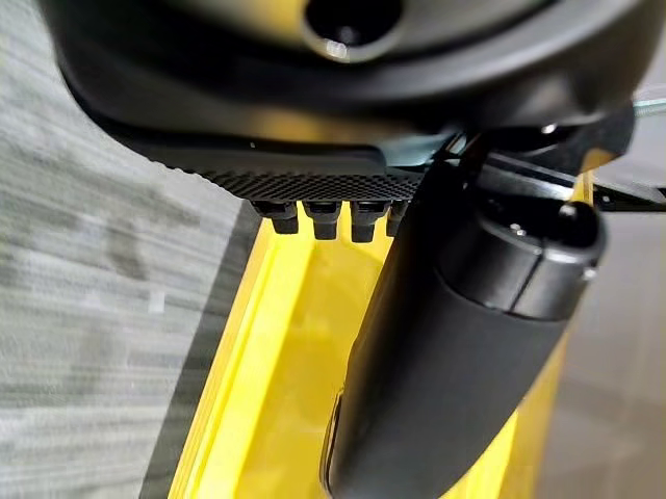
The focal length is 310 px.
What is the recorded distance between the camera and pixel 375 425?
7.9 cm

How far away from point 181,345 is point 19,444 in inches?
10.83

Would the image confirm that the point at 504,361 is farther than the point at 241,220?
No

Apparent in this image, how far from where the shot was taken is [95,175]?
0.52 metres

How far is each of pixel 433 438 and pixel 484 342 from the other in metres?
0.03

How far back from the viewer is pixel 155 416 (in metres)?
0.65

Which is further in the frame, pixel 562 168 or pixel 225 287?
pixel 225 287

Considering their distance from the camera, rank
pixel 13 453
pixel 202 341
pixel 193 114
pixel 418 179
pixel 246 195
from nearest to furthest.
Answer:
pixel 193 114, pixel 418 179, pixel 246 195, pixel 13 453, pixel 202 341

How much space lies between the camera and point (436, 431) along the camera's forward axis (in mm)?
75

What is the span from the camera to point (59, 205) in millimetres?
491

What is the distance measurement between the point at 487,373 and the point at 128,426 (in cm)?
77.6

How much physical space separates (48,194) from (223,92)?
621mm

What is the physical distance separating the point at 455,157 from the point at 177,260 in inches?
26.77

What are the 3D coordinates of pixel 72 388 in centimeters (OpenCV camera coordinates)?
(-47.9, 21.2, 53.9)

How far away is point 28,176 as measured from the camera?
459 mm

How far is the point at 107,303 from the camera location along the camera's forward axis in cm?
55.9

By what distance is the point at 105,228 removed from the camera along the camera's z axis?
539mm

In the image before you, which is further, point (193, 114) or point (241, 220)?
point (241, 220)

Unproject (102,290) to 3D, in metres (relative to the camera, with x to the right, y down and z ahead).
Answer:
(-0.434, 0.045, 0.551)

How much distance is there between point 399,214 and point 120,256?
596 millimetres

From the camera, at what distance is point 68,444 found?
0.54 meters

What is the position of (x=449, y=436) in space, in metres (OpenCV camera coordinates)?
(0.023, 0.041, 0.075)

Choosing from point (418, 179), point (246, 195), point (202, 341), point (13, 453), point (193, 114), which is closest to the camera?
point (193, 114)
